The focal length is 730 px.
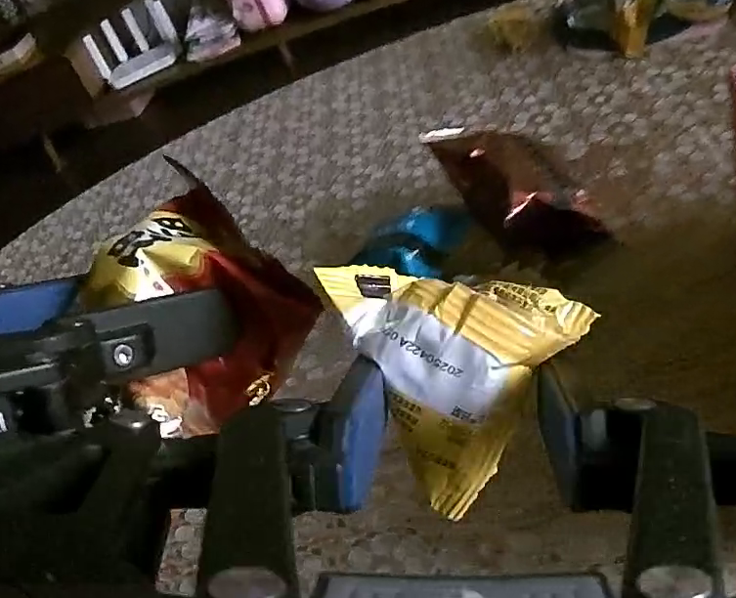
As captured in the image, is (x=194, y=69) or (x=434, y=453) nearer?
(x=434, y=453)

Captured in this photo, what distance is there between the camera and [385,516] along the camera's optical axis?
1.118ft

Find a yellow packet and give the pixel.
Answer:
[460,337]

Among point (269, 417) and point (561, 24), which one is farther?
point (561, 24)

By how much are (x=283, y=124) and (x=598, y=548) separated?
0.49 meters

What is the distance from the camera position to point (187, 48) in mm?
1861

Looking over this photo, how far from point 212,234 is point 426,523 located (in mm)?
189

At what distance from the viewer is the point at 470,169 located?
1.349 ft

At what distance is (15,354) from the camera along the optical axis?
136mm

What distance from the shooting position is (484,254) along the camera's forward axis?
1.354 ft

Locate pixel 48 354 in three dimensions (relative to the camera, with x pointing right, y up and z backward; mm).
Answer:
(-65, -13, -139)

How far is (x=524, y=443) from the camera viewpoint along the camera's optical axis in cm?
33.9

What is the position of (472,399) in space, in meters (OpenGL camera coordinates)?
(0.019, -0.018, -0.131)

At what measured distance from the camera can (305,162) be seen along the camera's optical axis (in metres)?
0.60

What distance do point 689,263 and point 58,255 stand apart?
0.55 m

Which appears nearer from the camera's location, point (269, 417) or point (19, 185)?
point (269, 417)

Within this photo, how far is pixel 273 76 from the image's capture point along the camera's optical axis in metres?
1.91

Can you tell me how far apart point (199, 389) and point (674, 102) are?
16.43 inches
